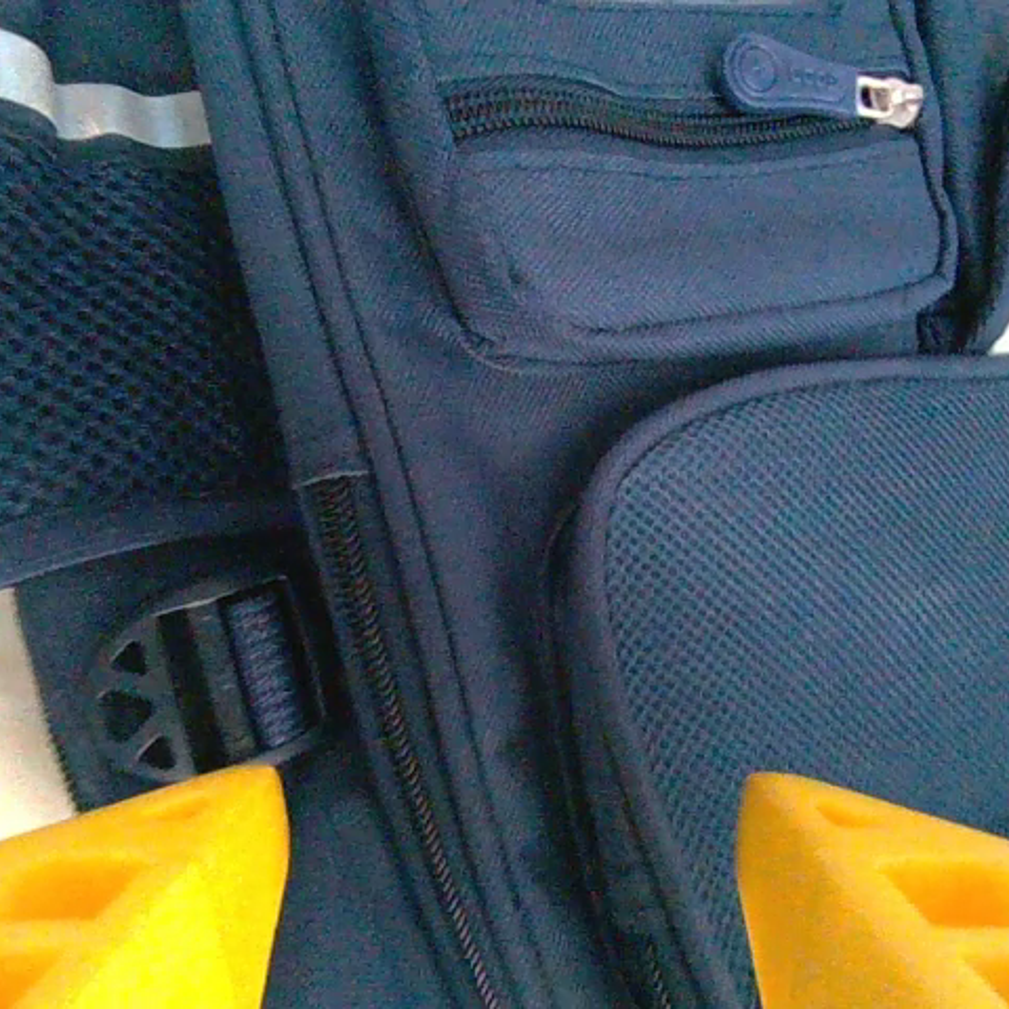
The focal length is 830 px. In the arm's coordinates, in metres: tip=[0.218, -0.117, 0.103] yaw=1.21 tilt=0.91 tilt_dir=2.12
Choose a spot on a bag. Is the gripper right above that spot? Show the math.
Bag: pixel (690, 278)
Where the gripper would land: (329, 780)
Error right in the image ≈ 0.048 m
Error up in the image ≈ 0.086 m
Image right, in the arm's axes = (cos(yaw), sin(yaw)) = (cos(1.21), sin(1.21)) = (0.353, 0.936)
Image up, in the arm's axes = (-sin(yaw), cos(yaw)) = (-0.936, 0.353)
Move = error right × image right + error up × image up = 0.048 × (0.353, 0.936) + 0.086 × (-0.936, 0.353) = (-0.064, 0.075) m
New position = tip + move = (0.218, -0.117) + (-0.064, 0.075) = (0.154, -0.042) m
Distance to move = √((-0.064)² + 0.075²) = 0.099 m
Lined up (within 0.02 m)? 0.099 ≥ 0.02, so no
